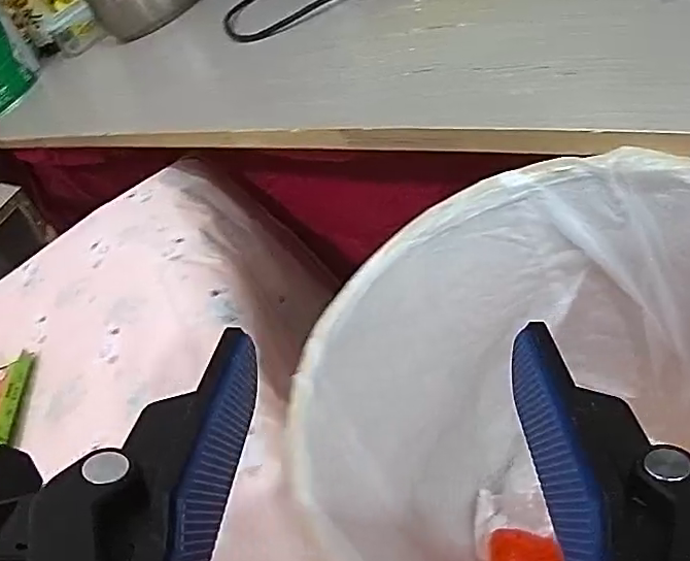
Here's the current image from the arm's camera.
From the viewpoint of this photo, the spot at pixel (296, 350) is 0.42m away.
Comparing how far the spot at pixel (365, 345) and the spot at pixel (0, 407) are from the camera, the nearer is the spot at pixel (365, 345).
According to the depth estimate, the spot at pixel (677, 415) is 0.38m from the camera.
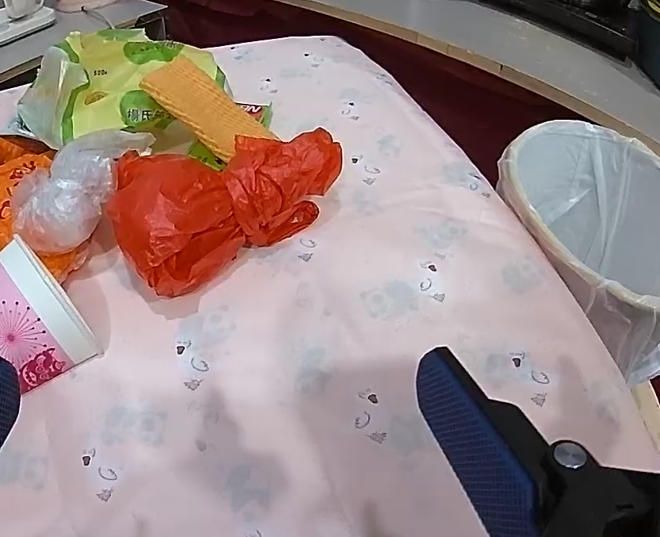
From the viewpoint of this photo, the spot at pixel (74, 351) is 0.25m away.
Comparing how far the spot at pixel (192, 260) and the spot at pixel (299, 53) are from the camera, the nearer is the spot at pixel (192, 260).
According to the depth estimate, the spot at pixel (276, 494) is 0.23m from the camera.
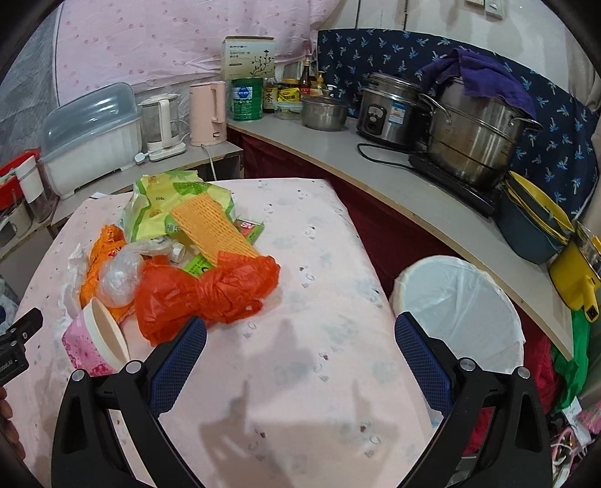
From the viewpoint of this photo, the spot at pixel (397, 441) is 0.16m away.
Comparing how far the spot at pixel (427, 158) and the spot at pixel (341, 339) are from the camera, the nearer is the spot at pixel (341, 339).
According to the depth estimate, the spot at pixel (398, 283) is 0.30m from the camera.
